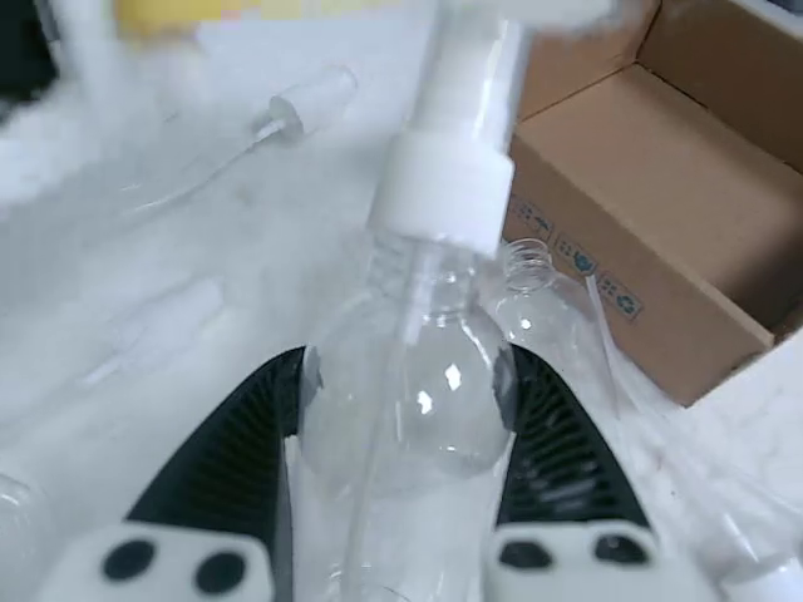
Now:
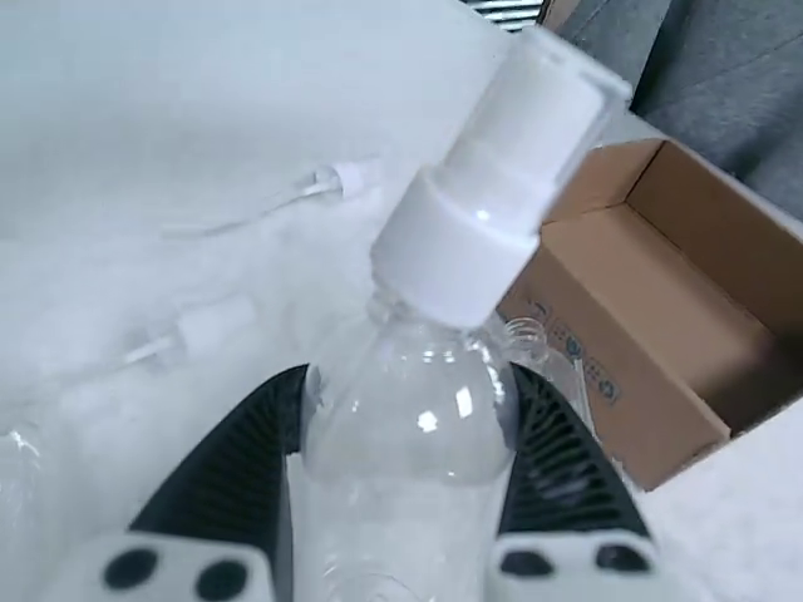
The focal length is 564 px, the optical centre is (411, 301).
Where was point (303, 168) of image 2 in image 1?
[255, 104]
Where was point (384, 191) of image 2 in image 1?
[349, 116]
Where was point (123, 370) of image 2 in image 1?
[92, 386]
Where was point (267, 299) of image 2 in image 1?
[235, 273]
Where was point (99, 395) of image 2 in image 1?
[72, 419]
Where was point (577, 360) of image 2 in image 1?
[589, 277]
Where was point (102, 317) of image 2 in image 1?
[60, 332]
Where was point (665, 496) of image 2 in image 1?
[708, 408]
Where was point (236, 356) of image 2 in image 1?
[210, 346]
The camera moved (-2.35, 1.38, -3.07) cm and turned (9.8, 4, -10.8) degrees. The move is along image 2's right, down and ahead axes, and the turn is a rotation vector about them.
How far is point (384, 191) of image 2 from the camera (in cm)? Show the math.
Match in image 1: (349, 116)
Lens distortion: small
Without the rotation = (349, 116) rotated by (-9.8, -4, 10.8) degrees = (338, 205)
Parallax in x = 338 - 384 = -46 px
Pixels from centre = 338 - 411 = -73 px
Depth = (focal length * move right - pixels from centre * move ahead) / parallax = (564 * (-2.35) - (-73) * (-3.07)) / (-46) = (-1325.4 - 224.11) / (-46) = -1549.51 / (-46) = 33.7 cm
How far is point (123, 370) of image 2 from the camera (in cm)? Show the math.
Match in image 1: (92, 386)
Lens distortion: small
Without the rotation = (92, 386) rotated by (-9.8, -4, 10.8) degrees = (5, 423)
Parallax in x = 5 - 123 = -118 px
Pixels from centre = 5 - 411 = -406 px
Depth = (focal length * move right - pixels from centre * move ahead) / parallax = (564 * (-2.35) - (-406) * (-3.07)) / (-118) = (-1325.4 - 1246.42) / (-118) = -2571.82 / (-118) = 21.8 cm
